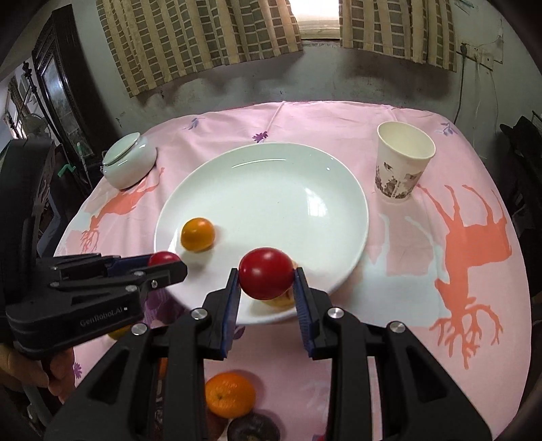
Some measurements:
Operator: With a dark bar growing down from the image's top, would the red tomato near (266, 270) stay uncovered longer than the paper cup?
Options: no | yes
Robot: yes
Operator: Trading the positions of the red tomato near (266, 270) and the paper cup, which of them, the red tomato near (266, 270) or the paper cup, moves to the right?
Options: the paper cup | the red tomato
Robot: the red tomato
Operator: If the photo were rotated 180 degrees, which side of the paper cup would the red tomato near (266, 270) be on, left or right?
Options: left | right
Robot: right
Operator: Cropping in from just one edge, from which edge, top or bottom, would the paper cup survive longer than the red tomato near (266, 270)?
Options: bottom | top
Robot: bottom
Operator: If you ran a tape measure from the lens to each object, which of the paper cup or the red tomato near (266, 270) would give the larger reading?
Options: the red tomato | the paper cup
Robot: the paper cup
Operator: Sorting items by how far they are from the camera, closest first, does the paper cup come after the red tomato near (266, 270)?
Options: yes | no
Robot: yes
